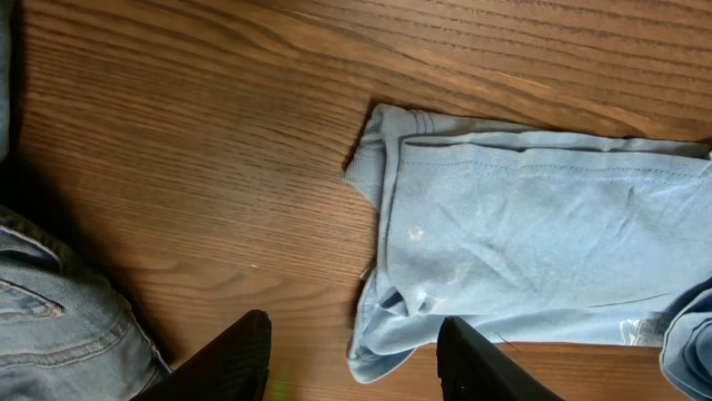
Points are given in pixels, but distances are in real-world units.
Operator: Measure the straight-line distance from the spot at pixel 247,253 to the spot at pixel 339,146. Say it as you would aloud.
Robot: ten centimetres
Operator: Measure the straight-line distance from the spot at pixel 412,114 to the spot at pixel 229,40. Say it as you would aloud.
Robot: nine centimetres
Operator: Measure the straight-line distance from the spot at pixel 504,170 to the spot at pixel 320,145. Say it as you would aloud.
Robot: ten centimetres
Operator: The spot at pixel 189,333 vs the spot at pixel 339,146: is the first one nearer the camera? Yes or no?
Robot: no
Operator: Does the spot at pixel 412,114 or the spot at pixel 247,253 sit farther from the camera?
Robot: the spot at pixel 247,253
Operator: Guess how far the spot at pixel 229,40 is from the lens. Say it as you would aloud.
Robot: sixteen centimetres
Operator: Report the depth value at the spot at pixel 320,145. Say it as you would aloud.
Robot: nineteen centimetres
